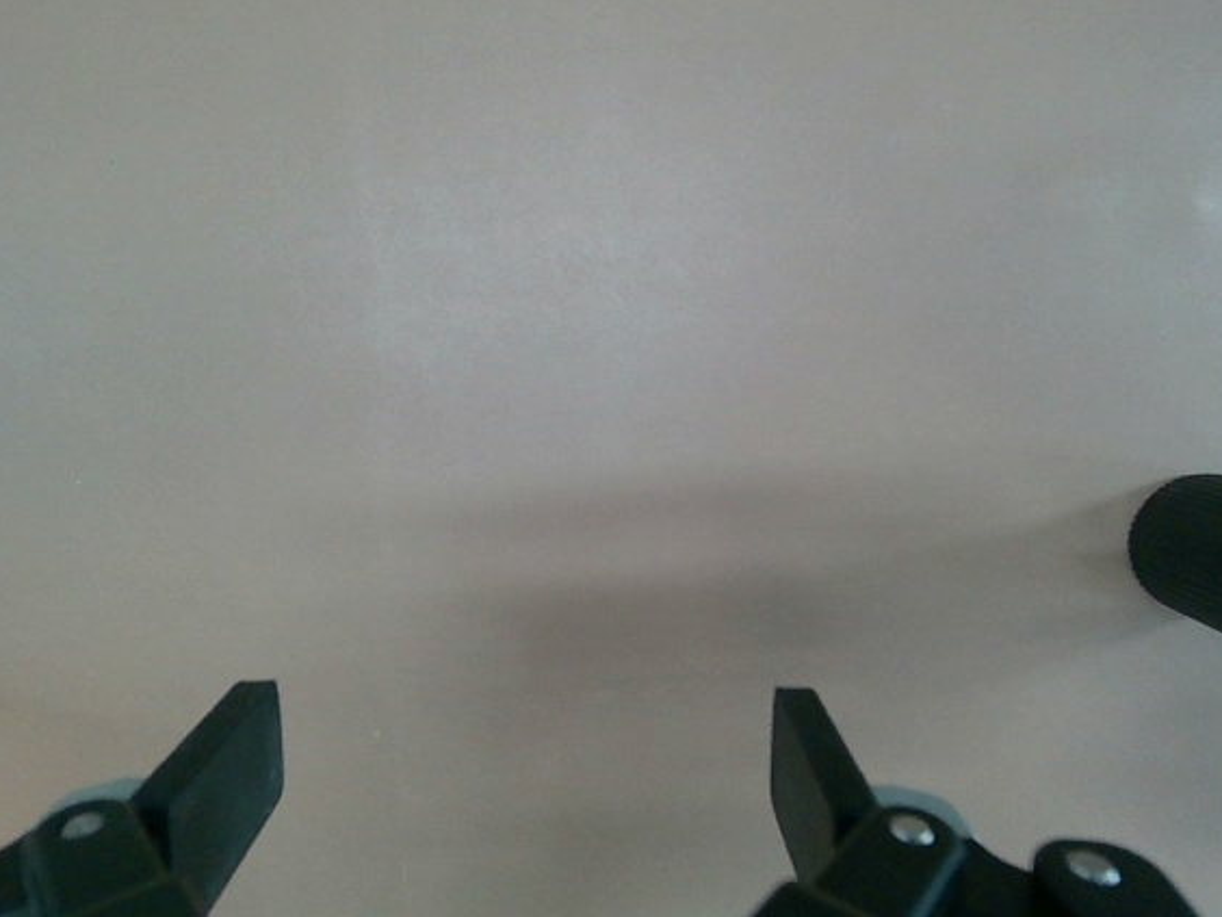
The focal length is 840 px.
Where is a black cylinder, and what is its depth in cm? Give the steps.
Position in the image: (1203, 536)
Endpoints: (1203, 475), (1203, 623)
Size in the image = 623 − 475 = 148 px
Physical size ≈ 9.5 cm
Depth = focal length × physical size ÷ size in the image = 840 × 9.5 ÷ 148 = 53.9 cm
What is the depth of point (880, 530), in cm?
55.9
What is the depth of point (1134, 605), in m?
0.56
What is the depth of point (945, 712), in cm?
56.5
